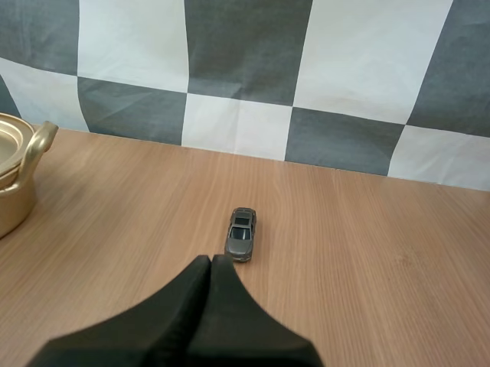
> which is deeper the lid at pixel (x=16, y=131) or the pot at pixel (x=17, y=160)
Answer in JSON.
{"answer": "lid"}
